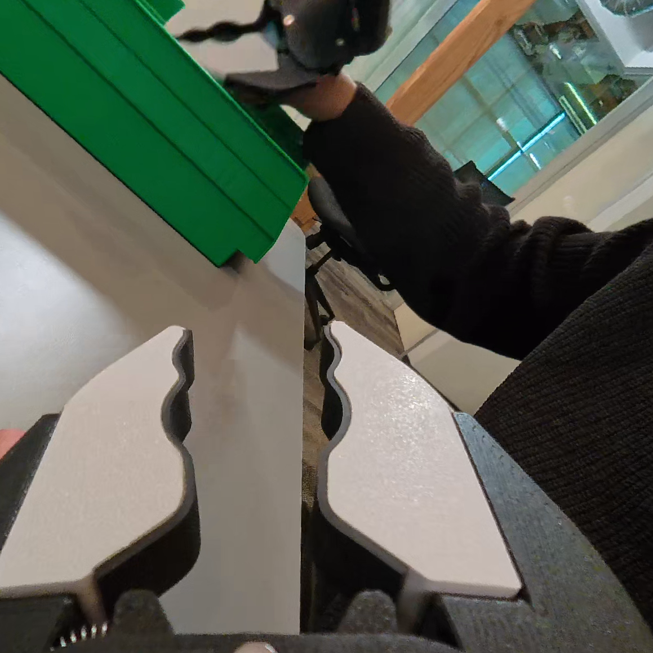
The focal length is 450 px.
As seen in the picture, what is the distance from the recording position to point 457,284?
0.459 meters

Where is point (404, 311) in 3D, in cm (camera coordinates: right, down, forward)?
(63.6, -9.7, 415.6)

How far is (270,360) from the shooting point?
13.20 inches

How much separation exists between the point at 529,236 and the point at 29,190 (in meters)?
0.404

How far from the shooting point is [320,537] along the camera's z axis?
0.073 m

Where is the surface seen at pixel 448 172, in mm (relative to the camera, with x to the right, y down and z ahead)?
(108, -140, 458)

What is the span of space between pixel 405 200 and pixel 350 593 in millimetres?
415

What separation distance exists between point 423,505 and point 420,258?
0.404m

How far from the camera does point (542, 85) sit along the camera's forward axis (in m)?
5.409

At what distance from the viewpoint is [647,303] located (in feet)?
1.106

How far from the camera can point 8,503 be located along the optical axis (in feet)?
0.212

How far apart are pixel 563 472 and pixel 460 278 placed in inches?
8.40

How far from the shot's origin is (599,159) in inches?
143.52

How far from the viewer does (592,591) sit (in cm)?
6.4

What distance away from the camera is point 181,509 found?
6.7 centimetres

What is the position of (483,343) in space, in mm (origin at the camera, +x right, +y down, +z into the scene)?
(152, 21, 484)
